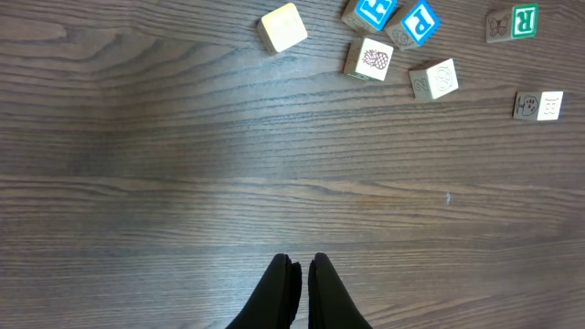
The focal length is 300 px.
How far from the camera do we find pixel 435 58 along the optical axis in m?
0.310

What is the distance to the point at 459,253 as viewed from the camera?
384 mm

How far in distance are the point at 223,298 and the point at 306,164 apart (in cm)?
17.1

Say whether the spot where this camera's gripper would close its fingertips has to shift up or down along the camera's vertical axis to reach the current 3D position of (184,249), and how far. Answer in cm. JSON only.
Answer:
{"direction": "down", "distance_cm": 5.0}

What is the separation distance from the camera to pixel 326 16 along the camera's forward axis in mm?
274

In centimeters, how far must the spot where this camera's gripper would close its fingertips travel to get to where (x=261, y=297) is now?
2.8

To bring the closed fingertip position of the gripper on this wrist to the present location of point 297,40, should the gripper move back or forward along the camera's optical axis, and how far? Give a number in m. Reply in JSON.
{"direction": "forward", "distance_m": 0.148}

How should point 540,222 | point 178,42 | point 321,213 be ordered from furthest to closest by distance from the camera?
point 540,222 > point 321,213 > point 178,42

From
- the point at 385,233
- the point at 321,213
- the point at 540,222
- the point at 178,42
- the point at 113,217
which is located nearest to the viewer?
the point at 178,42

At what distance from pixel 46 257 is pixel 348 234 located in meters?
0.296

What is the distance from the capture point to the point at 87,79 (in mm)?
242

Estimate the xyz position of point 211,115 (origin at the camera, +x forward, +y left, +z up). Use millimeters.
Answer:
(271, 75, 46)

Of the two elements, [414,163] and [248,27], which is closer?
[248,27]

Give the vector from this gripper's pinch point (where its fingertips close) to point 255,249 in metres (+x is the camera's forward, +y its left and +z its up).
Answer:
(0.220, 0.039, -0.056)

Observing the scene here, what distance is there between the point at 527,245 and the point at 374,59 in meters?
0.359

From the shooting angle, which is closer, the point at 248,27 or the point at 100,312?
the point at 248,27

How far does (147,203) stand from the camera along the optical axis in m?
0.277

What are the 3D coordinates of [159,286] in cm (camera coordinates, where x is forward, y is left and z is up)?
(30.0, 13.6, -12.3)

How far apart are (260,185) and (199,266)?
0.345 ft

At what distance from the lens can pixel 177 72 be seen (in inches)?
10.10

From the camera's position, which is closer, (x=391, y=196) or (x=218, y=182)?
(x=218, y=182)

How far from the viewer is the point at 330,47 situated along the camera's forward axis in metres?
0.281

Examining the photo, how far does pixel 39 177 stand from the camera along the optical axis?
9.87 inches

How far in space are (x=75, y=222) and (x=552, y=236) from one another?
1.927ft

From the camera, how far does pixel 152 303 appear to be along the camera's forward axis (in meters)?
0.303

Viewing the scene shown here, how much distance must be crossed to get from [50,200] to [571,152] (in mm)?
593

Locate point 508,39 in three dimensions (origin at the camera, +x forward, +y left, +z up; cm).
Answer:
(29.8, -21.9, 12.8)
